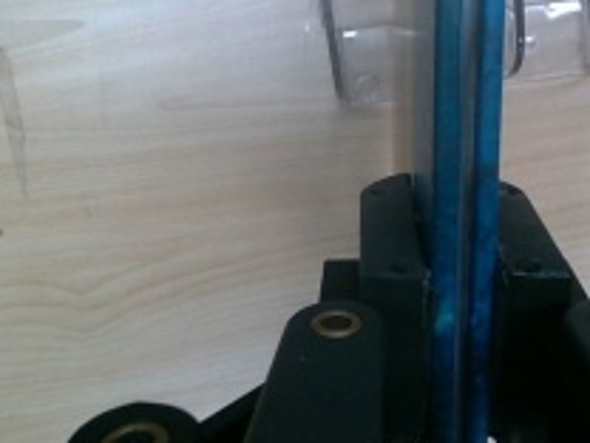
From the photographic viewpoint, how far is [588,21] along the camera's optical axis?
0.356 meters

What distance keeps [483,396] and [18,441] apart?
41.8 centimetres

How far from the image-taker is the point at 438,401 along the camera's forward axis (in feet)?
0.279

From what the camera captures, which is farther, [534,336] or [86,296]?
[86,296]

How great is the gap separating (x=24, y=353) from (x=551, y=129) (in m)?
0.365

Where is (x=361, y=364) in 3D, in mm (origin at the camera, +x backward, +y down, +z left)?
(-68, 16, -8)

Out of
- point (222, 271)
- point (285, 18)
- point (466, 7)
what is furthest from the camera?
point (222, 271)

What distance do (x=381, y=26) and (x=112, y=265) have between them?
223mm

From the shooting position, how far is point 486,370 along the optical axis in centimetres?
8.3

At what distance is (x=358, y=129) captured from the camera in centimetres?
37.7

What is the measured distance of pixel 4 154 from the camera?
39.5 centimetres

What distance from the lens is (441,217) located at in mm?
82

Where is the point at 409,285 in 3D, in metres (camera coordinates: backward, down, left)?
(-0.081, 0.008, -0.015)

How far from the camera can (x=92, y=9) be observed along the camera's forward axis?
37.8 centimetres

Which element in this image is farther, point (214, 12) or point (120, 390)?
point (120, 390)

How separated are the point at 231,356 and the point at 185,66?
0.184 meters

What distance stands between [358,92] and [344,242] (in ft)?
0.309

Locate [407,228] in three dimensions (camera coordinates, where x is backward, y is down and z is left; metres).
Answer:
(-0.095, 0.001, -0.018)

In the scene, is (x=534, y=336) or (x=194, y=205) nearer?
(x=534, y=336)

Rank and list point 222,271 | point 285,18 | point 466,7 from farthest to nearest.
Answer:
1. point 222,271
2. point 285,18
3. point 466,7

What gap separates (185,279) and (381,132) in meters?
0.154

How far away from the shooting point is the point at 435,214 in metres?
0.083

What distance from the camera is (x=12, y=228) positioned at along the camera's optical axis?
1.322 ft
